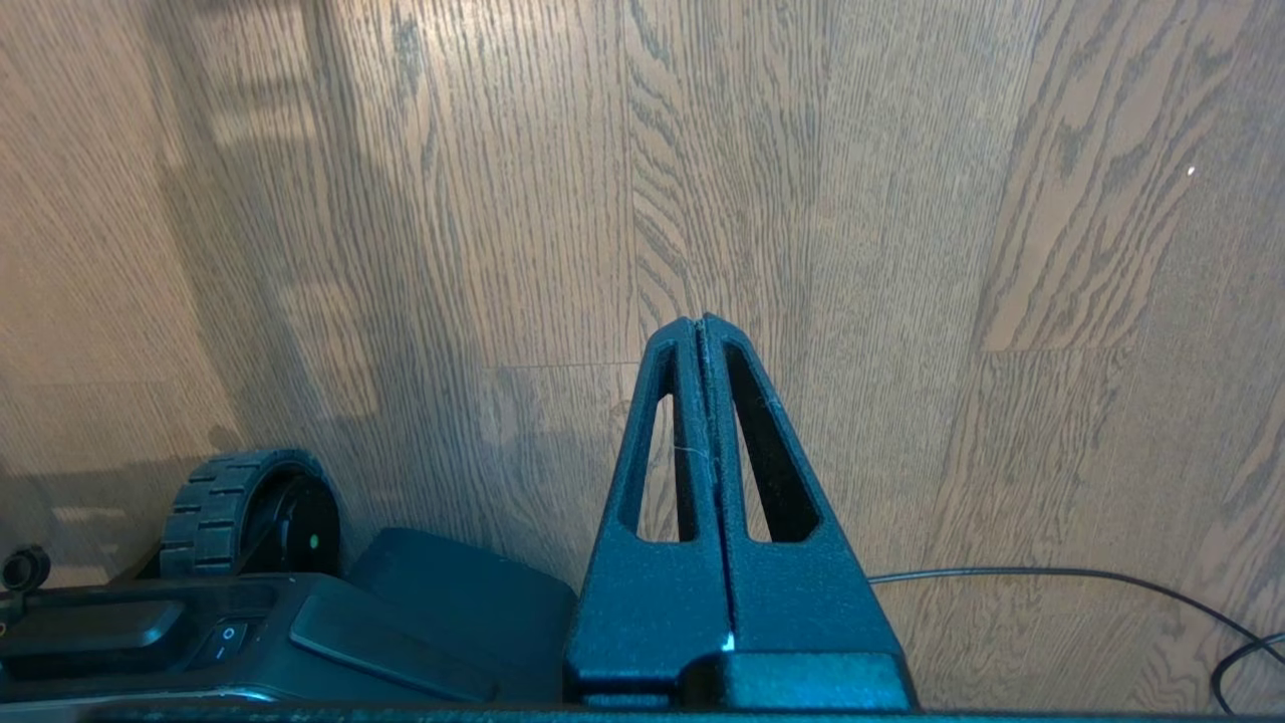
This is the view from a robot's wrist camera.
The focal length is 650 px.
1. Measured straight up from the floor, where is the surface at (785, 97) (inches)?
0.0 in
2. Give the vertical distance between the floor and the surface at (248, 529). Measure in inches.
3.9 in
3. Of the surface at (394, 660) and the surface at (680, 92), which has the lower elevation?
the surface at (680, 92)
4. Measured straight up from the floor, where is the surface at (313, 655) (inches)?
8.5 in
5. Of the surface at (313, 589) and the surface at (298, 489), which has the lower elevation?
the surface at (298, 489)
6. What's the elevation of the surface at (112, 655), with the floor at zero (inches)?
8.6 in
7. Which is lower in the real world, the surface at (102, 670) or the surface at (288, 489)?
the surface at (288, 489)
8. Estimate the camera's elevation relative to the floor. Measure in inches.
17.4 in
